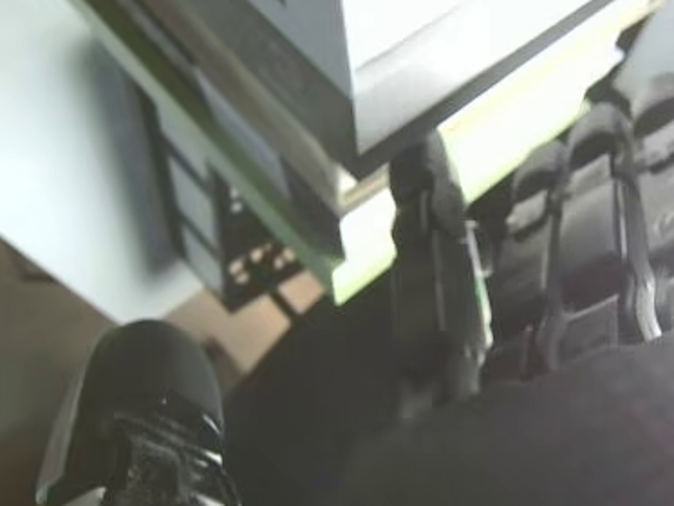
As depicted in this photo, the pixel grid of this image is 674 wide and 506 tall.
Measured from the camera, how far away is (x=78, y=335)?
1.760m

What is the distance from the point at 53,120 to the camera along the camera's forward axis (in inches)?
16.47

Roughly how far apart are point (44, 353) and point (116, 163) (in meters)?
1.443

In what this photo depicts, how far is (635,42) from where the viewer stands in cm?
38.1

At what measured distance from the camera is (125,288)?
592 mm

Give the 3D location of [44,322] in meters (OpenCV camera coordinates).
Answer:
(-0.708, 0.179, 1.655)

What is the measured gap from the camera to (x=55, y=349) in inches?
69.01

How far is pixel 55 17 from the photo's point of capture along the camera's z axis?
367 mm

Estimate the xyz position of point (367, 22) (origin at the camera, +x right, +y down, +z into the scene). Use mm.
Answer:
(6, -43, 118)

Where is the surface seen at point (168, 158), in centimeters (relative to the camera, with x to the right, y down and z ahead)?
(-11.4, -6.6, 46.4)

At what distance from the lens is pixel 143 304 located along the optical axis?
62.8 cm

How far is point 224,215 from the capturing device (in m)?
0.454

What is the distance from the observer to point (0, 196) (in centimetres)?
43.9
